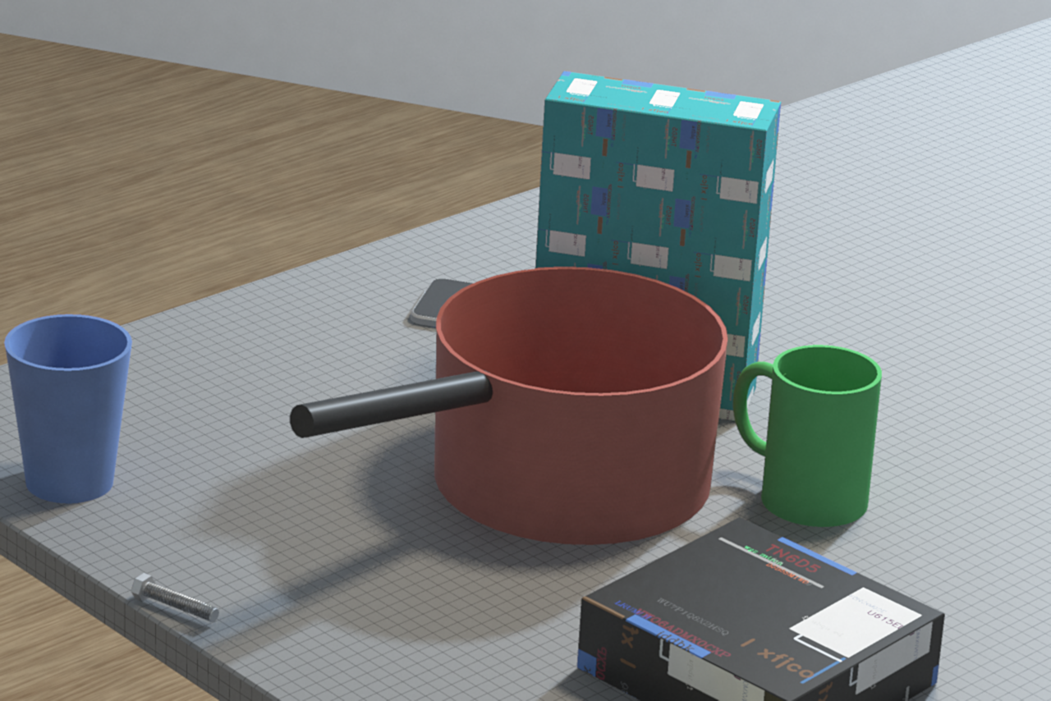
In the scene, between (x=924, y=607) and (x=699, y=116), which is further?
(x=699, y=116)

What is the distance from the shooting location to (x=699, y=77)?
493.1 cm

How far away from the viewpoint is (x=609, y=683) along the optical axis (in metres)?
2.224

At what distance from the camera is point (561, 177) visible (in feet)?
8.235

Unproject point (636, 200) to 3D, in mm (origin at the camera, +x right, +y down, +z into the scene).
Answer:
(79, -106, 2503)

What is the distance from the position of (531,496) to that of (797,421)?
0.188 m

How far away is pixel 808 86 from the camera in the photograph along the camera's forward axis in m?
4.885

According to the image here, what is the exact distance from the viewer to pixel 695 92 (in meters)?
2.512

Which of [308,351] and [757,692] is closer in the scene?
[757,692]

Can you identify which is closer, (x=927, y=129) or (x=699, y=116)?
(x=699, y=116)

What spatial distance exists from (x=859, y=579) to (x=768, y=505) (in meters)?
0.194

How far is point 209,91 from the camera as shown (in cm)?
509.1

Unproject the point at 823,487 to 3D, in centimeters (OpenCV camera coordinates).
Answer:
(20.4, 9.4, 241.0)

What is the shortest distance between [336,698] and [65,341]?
0.373 metres

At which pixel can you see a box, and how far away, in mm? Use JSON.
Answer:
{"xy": [757, 627], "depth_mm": 2195}

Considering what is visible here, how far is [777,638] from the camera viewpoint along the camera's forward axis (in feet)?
7.168

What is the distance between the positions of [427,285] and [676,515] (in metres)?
0.411

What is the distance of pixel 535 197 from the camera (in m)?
2.901
